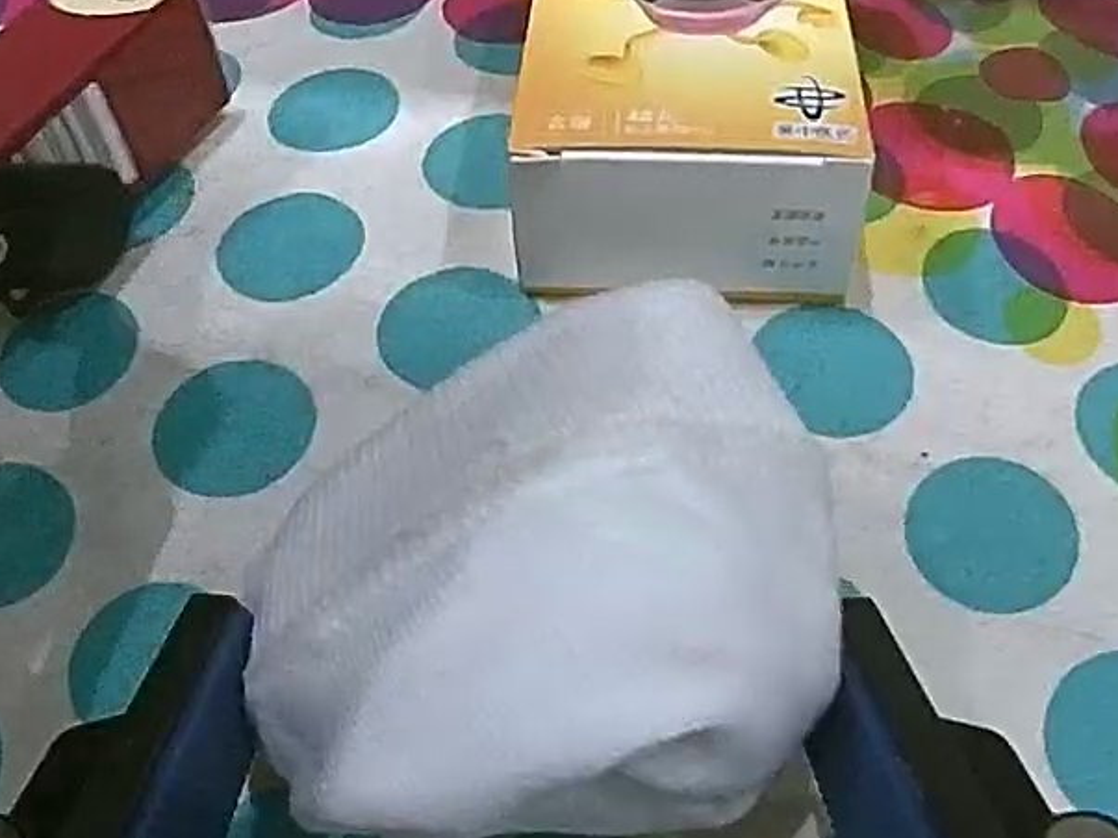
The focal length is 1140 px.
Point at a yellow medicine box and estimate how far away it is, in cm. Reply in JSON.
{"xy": [694, 130], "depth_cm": 15.3}
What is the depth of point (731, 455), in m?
0.10
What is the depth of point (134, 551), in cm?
14.7
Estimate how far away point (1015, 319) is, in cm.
16.6
